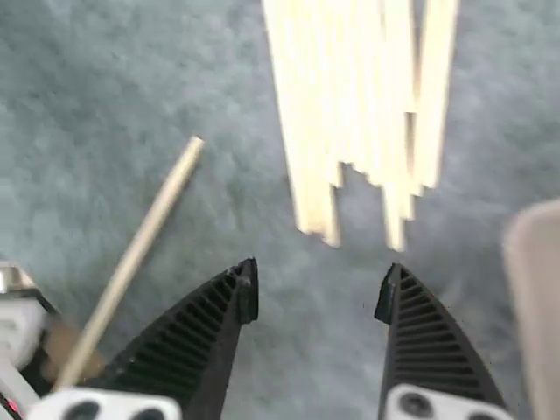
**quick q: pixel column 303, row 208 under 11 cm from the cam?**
No.

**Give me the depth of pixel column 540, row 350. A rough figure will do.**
19 cm.

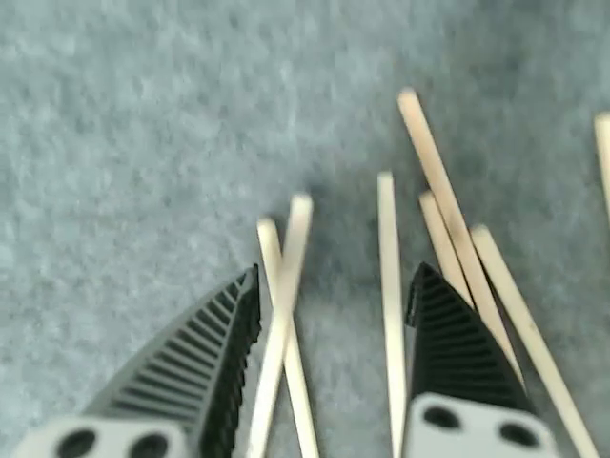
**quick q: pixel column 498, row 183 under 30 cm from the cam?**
Yes.

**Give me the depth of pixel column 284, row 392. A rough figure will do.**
15 cm.

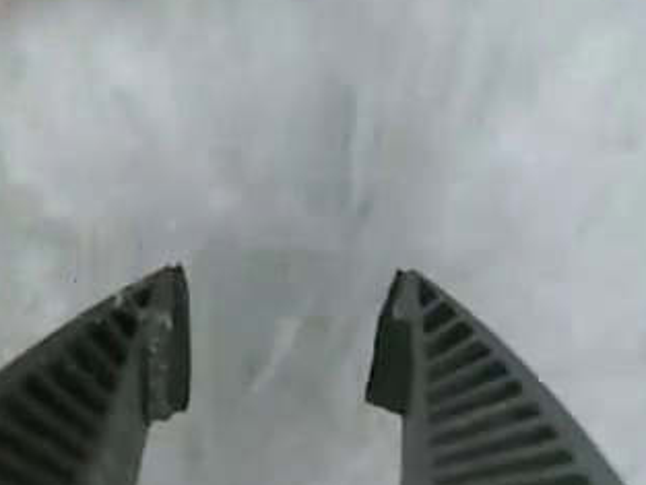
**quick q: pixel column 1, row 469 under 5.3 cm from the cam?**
No.

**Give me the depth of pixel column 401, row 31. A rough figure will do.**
28 cm.

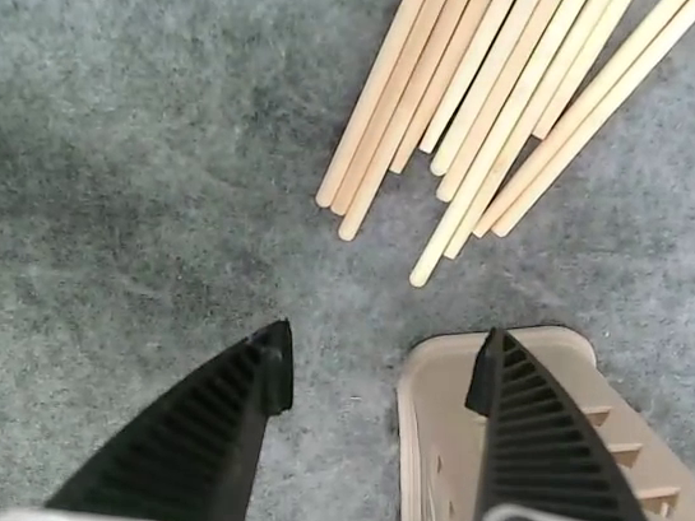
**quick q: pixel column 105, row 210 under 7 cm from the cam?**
No.

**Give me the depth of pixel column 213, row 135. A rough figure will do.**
18 cm.

